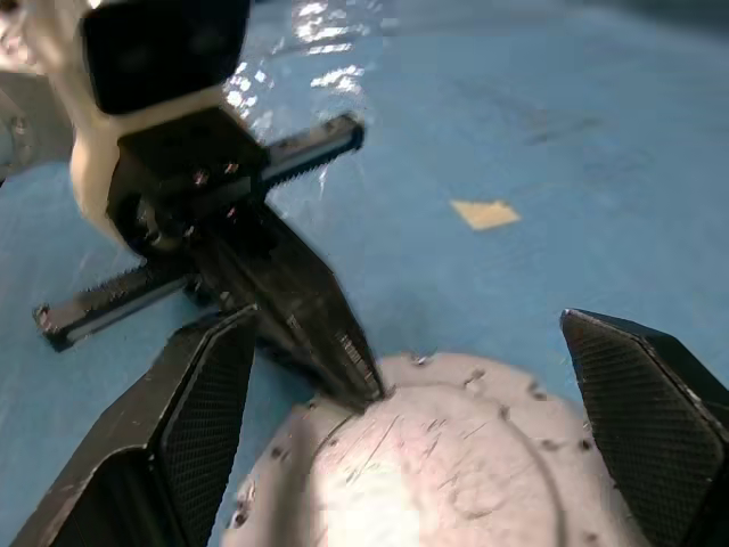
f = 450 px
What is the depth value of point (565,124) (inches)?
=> 11.0
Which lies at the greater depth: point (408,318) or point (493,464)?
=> point (408,318)
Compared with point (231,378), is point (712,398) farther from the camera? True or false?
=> False
